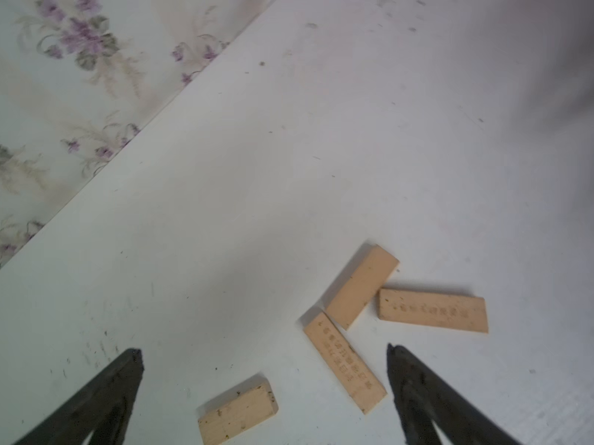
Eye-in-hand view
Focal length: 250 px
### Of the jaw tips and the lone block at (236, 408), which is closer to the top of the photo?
The jaw tips are closer to the top edge than the lone block at (236, 408).

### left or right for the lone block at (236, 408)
Pretty sure it's left.

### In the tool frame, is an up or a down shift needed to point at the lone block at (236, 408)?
Go down.

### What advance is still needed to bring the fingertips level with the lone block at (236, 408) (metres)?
0.068m or so.

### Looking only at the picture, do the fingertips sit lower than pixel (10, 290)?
Yes.

